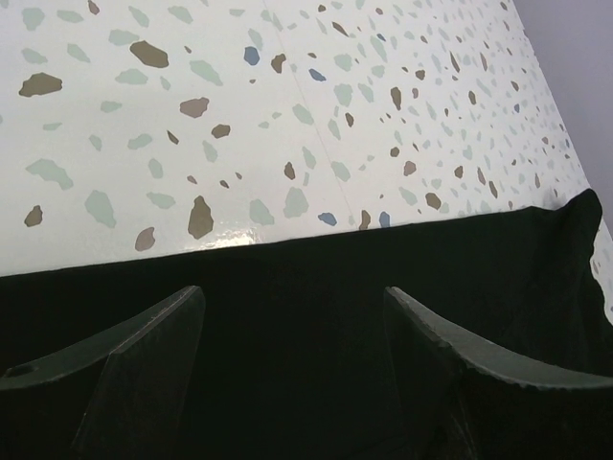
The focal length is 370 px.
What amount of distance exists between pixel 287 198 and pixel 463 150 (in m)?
0.233

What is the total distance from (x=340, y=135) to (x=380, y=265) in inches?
4.16

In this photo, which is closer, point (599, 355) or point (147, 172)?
point (147, 172)

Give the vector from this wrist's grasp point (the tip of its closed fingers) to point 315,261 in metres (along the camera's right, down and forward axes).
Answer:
(0.010, -0.006, 0.098)

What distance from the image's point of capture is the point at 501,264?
367 mm

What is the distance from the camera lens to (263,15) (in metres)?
0.277

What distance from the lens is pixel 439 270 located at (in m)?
0.316

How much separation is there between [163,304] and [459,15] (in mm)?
510

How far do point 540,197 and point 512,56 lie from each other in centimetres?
21.9

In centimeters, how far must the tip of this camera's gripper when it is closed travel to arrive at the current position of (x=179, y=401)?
5.4

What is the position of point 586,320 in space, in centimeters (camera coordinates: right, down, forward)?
(33.8, 10.8, 45.5)

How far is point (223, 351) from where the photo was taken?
199 millimetres

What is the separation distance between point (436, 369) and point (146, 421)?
0.074 meters

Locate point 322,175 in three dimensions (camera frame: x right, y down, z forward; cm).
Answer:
(0.7, -4.1, 27.2)

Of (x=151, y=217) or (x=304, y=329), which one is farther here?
(x=304, y=329)

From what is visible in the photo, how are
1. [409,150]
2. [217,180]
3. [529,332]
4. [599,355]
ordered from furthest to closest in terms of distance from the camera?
1. [599,355]
2. [529,332]
3. [409,150]
4. [217,180]

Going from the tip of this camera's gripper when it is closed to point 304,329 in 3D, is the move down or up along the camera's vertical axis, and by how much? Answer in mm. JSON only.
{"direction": "down", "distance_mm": 35}

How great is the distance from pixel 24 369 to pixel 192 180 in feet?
0.507

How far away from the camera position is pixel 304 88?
0.926 ft

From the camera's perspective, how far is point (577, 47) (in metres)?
0.577

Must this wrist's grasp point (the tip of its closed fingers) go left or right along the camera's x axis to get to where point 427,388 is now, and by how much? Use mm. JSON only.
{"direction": "right", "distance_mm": 38}

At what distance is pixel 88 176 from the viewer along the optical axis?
18.4 cm

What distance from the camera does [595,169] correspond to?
23.63 inches

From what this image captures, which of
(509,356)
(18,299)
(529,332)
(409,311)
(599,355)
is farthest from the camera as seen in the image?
(599,355)

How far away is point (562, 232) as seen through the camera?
446 mm

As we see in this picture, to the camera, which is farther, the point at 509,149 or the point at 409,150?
the point at 509,149

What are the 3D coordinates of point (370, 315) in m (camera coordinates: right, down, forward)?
(0.040, 0.058, 0.261)
